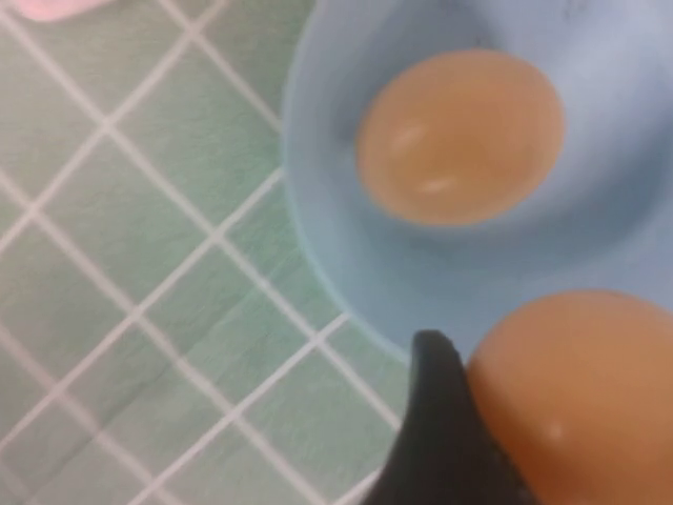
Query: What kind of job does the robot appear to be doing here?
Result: Handling egg-like objects at a dish
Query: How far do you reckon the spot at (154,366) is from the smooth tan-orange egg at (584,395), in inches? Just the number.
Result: 6.5
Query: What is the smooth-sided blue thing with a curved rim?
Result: It looks like a bowl or a shallow dish.
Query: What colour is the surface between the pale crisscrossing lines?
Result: Muted green
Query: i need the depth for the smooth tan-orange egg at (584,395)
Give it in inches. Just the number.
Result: 3.8
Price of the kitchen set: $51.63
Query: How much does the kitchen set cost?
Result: $51.63
